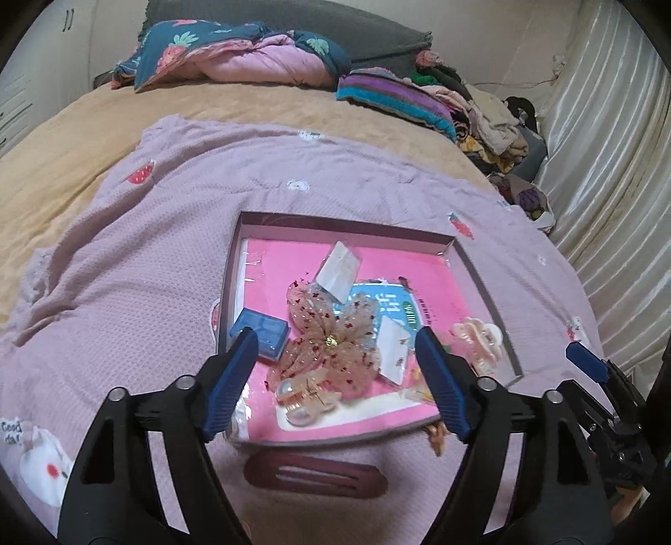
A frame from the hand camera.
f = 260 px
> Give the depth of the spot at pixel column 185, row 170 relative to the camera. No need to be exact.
The depth is 33 cm.
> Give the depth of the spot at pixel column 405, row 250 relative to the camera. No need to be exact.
The depth is 35 cm.
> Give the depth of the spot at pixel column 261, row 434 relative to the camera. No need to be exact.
The depth is 16 cm.
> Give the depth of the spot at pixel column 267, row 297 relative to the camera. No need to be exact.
The depth is 25 cm.
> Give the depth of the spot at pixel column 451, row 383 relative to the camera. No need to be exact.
The depth is 7 cm.
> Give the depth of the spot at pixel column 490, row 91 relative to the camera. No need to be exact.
The depth is 154 cm.
